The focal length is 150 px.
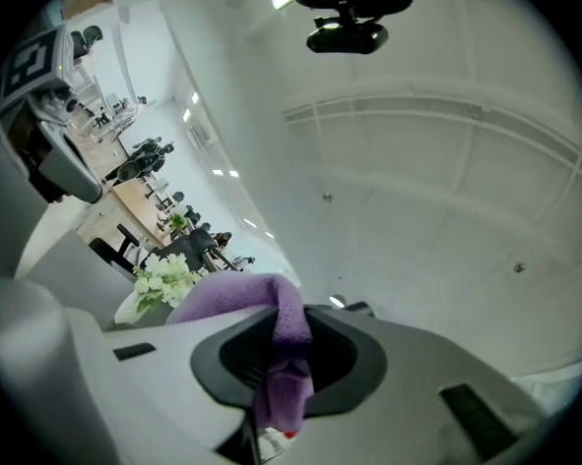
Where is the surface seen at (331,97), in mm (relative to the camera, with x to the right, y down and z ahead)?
(555, -1852, 1570)

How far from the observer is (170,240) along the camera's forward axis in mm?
1403

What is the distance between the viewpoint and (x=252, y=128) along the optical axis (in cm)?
213.6

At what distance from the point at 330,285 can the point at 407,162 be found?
17.685 feet

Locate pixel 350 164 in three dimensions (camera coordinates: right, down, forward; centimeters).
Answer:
(105.6, -121.3, 240.5)

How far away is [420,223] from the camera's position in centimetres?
211.5

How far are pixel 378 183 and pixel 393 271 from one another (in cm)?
239.1

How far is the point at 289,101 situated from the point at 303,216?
2.491m

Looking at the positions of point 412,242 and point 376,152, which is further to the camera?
point 412,242

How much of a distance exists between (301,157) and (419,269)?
141.59 inches

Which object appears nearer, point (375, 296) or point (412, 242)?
point (412, 242)

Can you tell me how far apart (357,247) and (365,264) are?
2.219 feet

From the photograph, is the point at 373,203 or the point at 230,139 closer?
the point at 230,139

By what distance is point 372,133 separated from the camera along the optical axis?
1.753 metres

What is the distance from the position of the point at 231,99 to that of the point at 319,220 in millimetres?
3307

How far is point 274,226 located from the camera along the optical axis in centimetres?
338.5

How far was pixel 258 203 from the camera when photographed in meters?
2.900

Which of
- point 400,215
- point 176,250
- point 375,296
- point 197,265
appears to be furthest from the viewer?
point 375,296

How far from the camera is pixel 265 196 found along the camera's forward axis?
2.903 m

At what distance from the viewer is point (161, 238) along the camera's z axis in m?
1.167

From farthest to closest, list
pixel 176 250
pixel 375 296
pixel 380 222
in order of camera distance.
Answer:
pixel 375 296
pixel 380 222
pixel 176 250

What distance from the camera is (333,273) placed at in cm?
528.5

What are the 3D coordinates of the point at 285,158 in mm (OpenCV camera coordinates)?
(-117, -1455, 2731)
